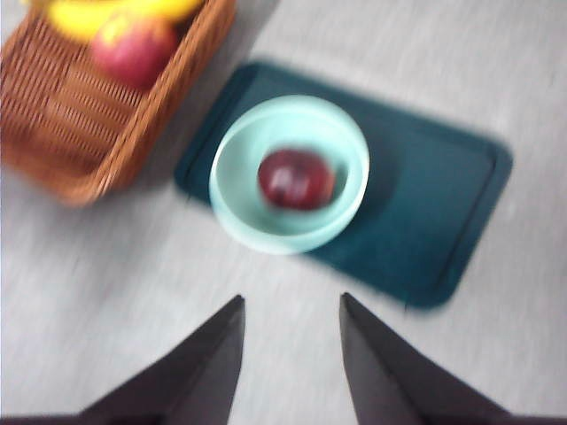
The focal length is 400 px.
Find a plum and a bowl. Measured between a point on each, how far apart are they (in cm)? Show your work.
Plum: at (296, 179), depth ~ 29.5 cm
Bowl: at (232, 199), depth ~ 32.2 cm
Difference in the image plane ~ 5.3 cm
Depth difference = 32.2 - 29.5 = 2.7 cm
Straight-line distance = sqrt(difference in the image plane**2 + depth difference**2) = sqrt(5.3**2 + 2.7**2) = 5.9 cm
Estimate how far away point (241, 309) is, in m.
0.112
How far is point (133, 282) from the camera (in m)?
0.363
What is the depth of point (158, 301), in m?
0.354
